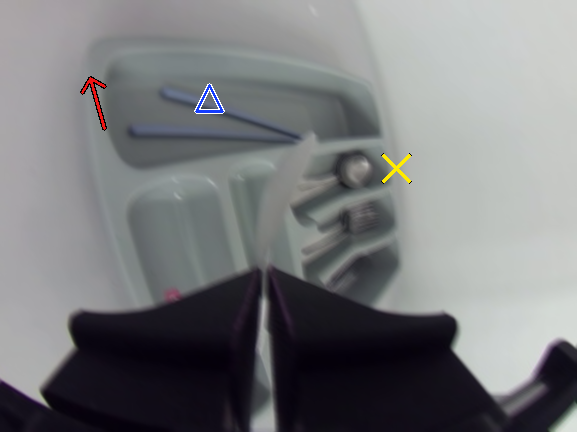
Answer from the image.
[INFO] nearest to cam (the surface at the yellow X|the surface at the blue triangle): the surface at the blue triangle
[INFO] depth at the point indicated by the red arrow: 0.101 metres
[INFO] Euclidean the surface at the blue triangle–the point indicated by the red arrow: 0.109 metres
